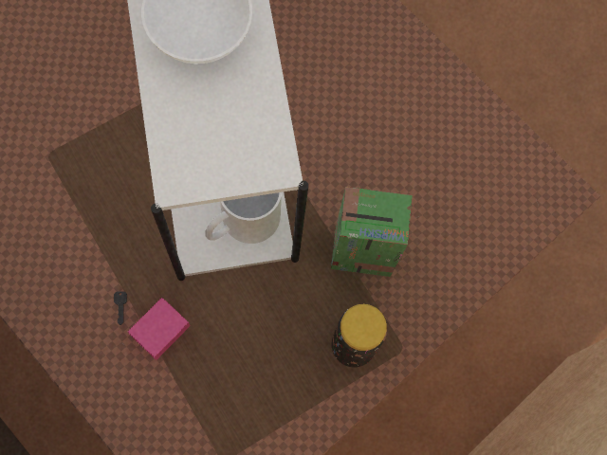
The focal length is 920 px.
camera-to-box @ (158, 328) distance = 1.28 meters
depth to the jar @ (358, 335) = 1.16 meters
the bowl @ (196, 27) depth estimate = 1.08 meters
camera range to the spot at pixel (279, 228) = 1.34 meters
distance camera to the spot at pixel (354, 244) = 1.20 meters
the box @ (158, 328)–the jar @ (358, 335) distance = 0.29 meters
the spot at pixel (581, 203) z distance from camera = 1.38 meters
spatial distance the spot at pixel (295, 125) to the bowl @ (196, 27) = 0.35 meters
